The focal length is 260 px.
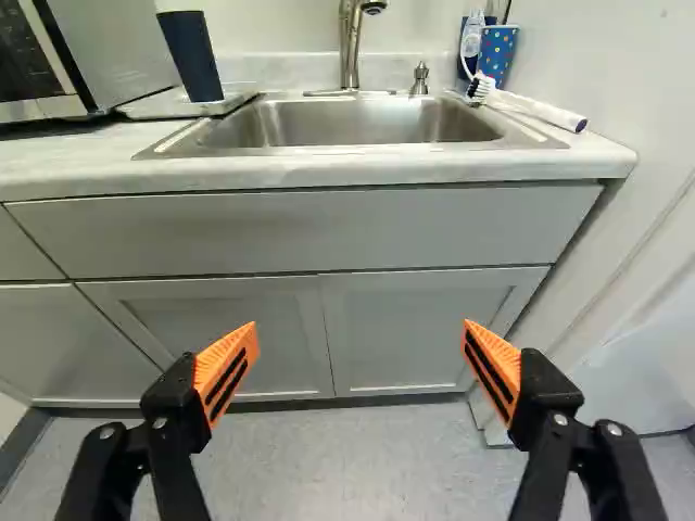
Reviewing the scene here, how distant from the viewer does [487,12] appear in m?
0.68

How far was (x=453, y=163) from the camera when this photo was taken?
14.01 inches

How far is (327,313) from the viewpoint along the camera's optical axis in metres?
0.57

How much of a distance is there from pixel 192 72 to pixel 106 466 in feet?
2.28

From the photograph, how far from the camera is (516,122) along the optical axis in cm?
47.6

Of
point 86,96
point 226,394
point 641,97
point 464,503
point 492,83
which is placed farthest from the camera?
point 464,503

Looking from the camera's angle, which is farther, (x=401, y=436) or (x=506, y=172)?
(x=401, y=436)

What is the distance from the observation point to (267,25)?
696mm

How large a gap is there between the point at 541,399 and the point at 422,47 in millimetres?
945

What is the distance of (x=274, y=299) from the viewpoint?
53.4 centimetres

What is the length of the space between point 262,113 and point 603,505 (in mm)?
814

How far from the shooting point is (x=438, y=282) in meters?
0.52

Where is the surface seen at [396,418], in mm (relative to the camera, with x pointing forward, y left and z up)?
(903, -135, -517)

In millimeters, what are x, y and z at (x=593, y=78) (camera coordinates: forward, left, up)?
(423, -398, 324)

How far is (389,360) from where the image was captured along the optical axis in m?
0.75

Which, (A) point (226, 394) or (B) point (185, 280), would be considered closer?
(A) point (226, 394)

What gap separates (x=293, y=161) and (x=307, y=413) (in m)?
0.86

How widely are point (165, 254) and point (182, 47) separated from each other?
0.42 metres

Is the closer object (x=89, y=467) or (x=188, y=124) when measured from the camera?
(x=89, y=467)

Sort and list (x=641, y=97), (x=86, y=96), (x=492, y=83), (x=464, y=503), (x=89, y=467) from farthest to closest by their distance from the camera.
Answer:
(x=464, y=503) > (x=492, y=83) > (x=86, y=96) > (x=641, y=97) > (x=89, y=467)

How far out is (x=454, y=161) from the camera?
1.166ft

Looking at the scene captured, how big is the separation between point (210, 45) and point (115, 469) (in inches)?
27.51

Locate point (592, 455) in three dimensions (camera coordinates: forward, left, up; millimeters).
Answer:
(99, -92, -73)
